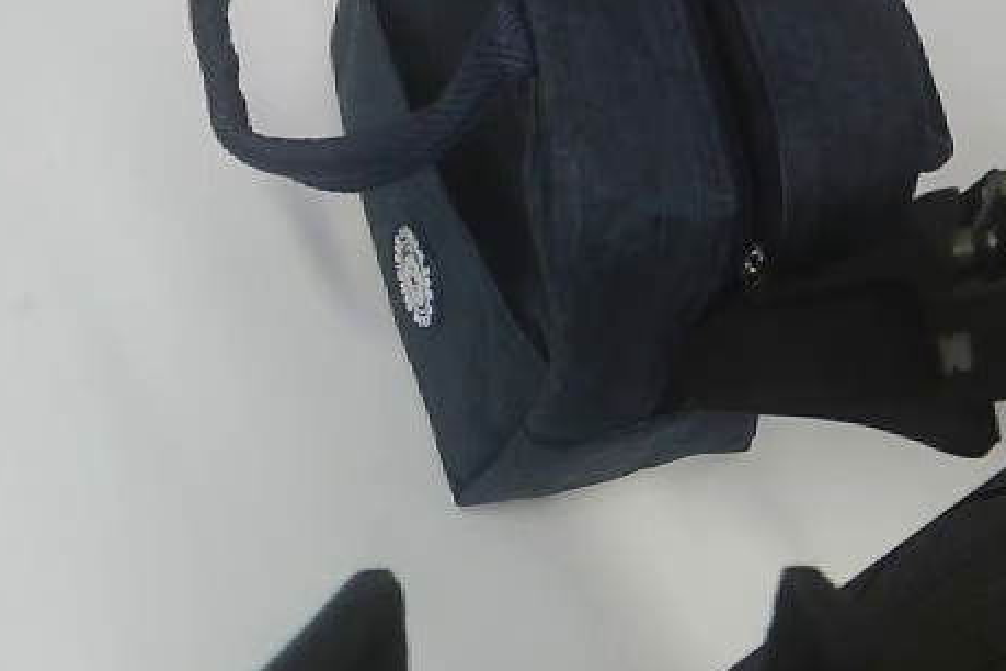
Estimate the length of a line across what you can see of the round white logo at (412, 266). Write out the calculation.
Actual span ≈ 3.4 cm
Endpoints: (402, 229), (428, 325)
Span in the image = √((428 - 402)² + (325 - 229)²) = 99 px
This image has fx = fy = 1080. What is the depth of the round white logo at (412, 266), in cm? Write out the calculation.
Distance from the camera = focal length · actual span / span in the image = 1080 · 3.4 / 99 = 37.1 cm
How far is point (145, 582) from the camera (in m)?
0.393
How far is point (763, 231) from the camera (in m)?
0.271
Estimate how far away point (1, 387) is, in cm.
41.5
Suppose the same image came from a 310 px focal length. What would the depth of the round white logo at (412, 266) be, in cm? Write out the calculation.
Distance from the camera = focal length · actual span / span in the image = 310 · 3.4 / 99 = 10.6 cm
